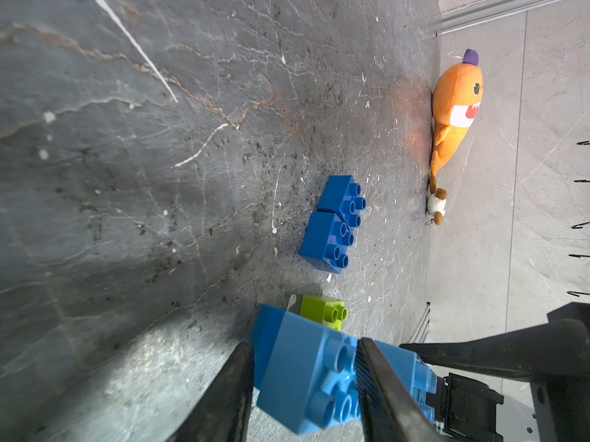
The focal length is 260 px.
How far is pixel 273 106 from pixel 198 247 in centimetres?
8.3

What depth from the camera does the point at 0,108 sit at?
0.065m

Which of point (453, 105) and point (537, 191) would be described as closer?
point (453, 105)

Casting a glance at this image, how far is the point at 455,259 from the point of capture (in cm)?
67.9

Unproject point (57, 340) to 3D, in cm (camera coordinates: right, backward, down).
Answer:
(-6.9, -7.8, 3.2)

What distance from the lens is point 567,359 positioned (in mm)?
103

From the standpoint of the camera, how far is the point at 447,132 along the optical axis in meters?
0.550

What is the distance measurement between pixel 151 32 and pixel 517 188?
2.543 ft

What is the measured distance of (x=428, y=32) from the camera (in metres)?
0.485

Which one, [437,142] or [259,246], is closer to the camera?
[259,246]

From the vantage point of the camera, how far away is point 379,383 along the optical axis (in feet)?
0.239

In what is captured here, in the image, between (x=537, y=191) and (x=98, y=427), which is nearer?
(x=98, y=427)

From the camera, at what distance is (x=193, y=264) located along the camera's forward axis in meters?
0.111

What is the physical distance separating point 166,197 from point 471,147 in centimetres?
76.5

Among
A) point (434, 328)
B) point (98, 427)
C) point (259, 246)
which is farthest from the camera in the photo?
point (434, 328)

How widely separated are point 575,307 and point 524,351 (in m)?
0.033

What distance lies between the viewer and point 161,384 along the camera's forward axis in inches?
4.10

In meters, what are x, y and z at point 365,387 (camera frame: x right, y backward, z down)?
(0.024, -0.087, 0.052)

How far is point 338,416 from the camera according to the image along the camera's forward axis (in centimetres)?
9.2

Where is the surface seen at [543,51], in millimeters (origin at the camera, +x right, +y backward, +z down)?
(570, -554, -364)

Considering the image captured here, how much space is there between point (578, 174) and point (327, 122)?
2.243ft

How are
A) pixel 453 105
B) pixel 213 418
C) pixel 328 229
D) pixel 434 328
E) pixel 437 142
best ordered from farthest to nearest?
pixel 434 328, pixel 437 142, pixel 453 105, pixel 328 229, pixel 213 418

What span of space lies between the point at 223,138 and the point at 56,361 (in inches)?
3.59
